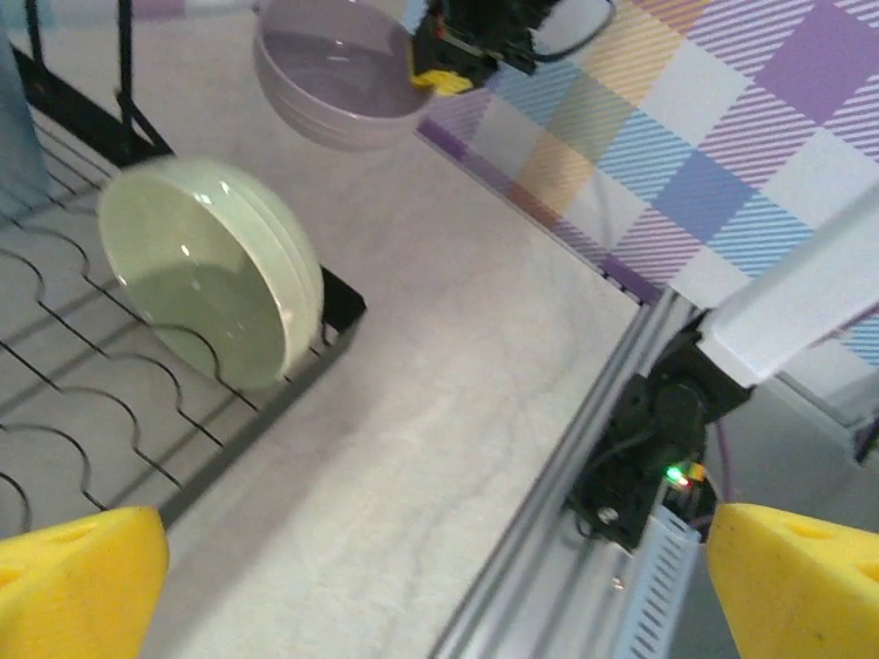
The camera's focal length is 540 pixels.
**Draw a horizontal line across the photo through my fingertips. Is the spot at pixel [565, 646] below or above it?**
below

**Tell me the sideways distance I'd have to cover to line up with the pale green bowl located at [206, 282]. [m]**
0.173 m left

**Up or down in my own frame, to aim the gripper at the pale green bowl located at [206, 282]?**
down

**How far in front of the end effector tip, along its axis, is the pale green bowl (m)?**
about 0.320 m

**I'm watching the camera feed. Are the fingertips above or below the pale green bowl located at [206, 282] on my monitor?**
below

